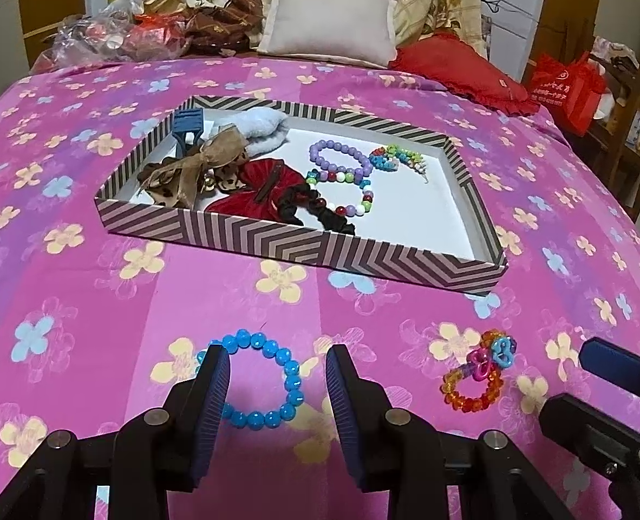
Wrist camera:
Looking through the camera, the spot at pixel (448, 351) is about 21.7 cm away.
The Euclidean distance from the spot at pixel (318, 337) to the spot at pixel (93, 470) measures 16.5 cm.
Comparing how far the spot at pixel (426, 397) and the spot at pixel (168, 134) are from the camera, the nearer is the spot at pixel (426, 397).
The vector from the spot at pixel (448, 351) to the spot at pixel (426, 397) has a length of 4.1 cm.
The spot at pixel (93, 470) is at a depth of 5.4 cm.
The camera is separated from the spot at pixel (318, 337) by 21.1 cm.
